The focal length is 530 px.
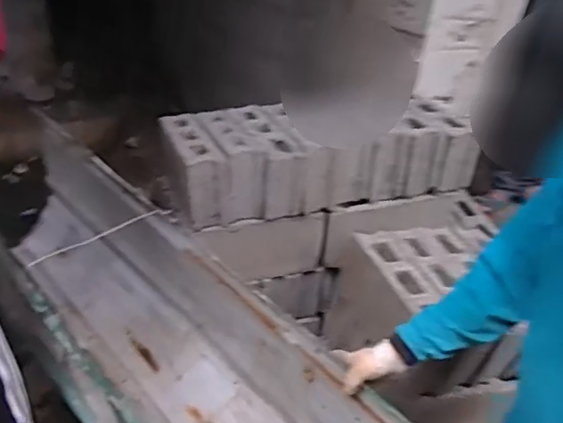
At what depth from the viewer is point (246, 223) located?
4.529 feet

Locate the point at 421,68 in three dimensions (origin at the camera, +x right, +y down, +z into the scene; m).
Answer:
(0.439, -0.446, 1.866)

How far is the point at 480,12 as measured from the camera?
178.8 cm

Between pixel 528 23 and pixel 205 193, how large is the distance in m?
1.375

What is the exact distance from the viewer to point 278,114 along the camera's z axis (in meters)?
1.523

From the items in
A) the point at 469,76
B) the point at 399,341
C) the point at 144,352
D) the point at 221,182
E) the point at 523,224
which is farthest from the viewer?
the point at 469,76

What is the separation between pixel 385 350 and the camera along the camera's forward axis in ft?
3.195

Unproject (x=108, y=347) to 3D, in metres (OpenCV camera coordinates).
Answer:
(-0.501, 0.392, 1.435)

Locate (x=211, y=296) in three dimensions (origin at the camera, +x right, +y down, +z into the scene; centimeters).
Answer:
(-18.0, 21.9, 130.8)

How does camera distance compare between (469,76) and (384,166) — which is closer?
(384,166)

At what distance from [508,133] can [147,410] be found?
5.474 ft

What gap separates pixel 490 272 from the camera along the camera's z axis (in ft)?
3.042

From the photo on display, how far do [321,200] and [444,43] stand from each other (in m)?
0.750

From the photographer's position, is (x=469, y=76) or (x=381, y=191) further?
(x=469, y=76)

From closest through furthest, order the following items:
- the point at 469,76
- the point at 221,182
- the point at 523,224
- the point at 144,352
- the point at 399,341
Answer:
1. the point at 523,224
2. the point at 399,341
3. the point at 221,182
4. the point at 144,352
5. the point at 469,76

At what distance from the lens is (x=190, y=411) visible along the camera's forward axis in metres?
1.301

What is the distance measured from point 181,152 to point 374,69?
3.602 ft

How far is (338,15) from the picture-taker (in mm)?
2328

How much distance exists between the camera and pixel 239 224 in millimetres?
1372

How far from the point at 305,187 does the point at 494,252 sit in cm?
55.7

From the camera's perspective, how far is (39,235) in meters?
1.710

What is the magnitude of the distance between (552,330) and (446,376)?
38.3 cm

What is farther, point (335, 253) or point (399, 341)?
point (335, 253)
